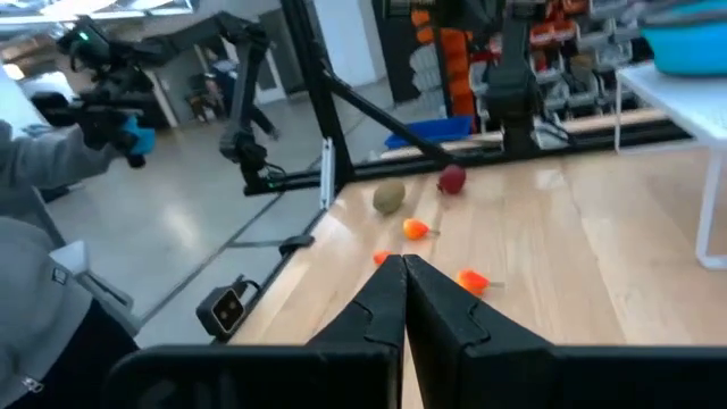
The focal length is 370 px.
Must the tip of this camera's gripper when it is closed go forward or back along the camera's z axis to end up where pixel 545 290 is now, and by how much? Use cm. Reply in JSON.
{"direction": "forward", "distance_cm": 27.9}

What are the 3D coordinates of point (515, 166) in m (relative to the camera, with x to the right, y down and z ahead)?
(0.273, -0.074, 0.669)

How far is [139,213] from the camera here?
3868 millimetres

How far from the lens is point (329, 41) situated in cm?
510.6

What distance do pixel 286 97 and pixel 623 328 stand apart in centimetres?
596.9

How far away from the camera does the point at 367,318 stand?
6.6cm

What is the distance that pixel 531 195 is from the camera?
562mm

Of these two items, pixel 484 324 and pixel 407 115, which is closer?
pixel 484 324

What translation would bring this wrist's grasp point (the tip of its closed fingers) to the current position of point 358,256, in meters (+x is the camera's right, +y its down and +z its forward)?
(-0.021, 0.053, 0.432)

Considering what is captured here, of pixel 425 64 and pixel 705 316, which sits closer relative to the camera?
pixel 705 316

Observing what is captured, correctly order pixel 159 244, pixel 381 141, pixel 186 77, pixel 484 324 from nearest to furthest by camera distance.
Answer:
pixel 484 324 → pixel 159 244 → pixel 381 141 → pixel 186 77

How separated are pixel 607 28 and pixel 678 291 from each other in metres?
1.956

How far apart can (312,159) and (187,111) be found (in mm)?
2595

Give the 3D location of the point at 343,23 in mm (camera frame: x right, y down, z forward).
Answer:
(-294, -2489, 4952)

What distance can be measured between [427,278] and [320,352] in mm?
56

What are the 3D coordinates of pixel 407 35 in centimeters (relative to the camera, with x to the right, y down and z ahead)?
(41.1, -168.3, 359.5)

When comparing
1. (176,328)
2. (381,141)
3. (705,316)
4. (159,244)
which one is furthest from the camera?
(381,141)

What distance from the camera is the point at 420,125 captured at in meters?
2.540

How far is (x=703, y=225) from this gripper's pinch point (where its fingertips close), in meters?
0.391

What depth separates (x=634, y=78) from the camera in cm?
49.5

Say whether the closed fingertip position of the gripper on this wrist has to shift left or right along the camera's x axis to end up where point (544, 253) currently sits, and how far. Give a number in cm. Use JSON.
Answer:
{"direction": "right", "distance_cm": 20.5}

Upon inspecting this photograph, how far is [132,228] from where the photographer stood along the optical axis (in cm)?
350.0

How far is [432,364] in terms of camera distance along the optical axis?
7.5 cm

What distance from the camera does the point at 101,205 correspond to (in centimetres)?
451.4

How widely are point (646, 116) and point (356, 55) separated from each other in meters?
4.894

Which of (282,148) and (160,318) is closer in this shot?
(160,318)

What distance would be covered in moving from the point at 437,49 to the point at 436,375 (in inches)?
105.24
